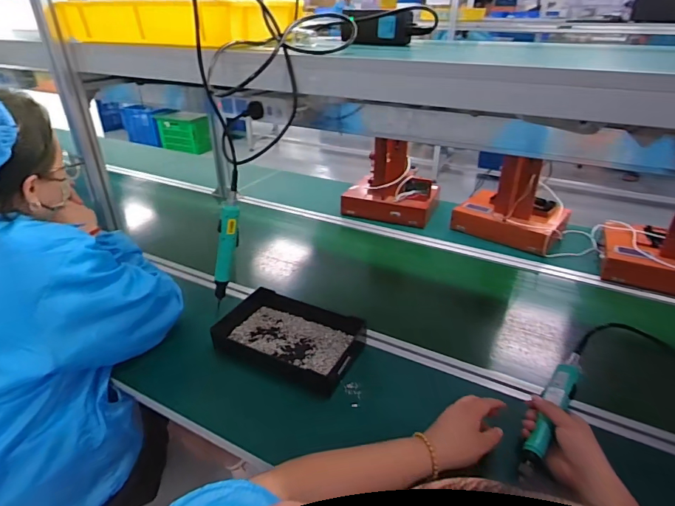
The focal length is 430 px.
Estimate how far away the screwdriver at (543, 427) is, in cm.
63.7
